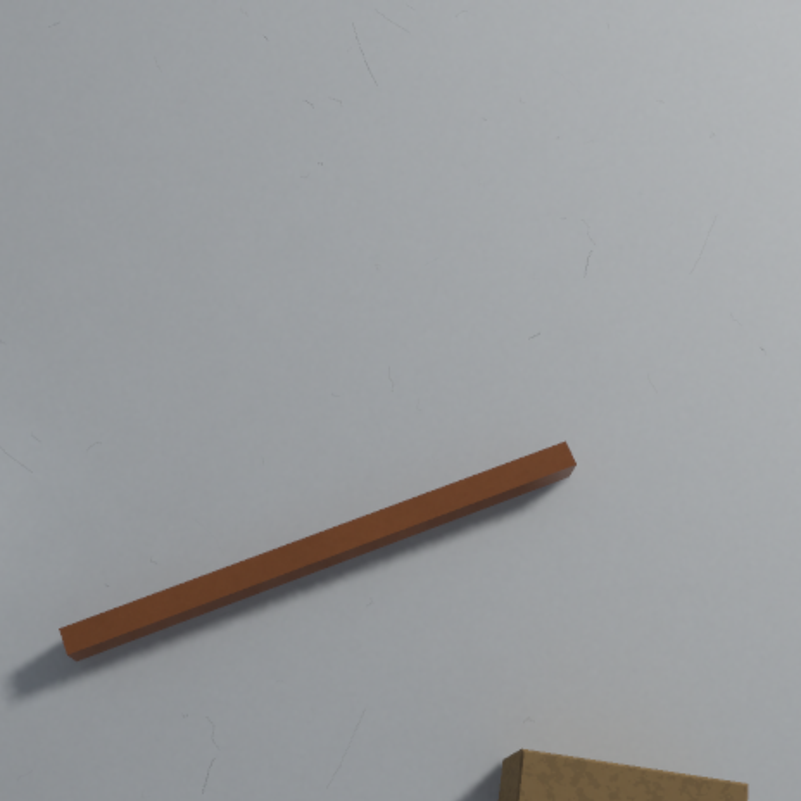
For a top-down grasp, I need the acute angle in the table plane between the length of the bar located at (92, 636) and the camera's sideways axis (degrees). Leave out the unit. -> 22
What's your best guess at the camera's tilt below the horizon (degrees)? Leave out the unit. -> 68
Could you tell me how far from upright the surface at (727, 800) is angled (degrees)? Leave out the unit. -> 90
